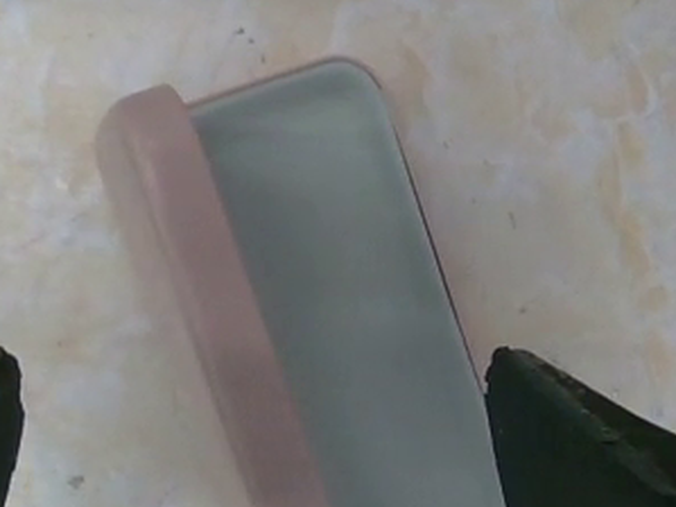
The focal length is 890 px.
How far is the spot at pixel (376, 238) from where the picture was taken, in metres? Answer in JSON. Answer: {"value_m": 0.266}
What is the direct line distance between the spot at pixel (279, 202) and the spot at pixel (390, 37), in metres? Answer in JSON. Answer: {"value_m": 0.059}
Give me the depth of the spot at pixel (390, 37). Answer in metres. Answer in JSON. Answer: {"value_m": 0.263}
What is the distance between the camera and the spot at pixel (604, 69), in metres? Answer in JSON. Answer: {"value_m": 0.274}
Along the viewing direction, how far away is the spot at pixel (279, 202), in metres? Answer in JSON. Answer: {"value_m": 0.260}
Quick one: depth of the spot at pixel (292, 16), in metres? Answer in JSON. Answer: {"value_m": 0.258}
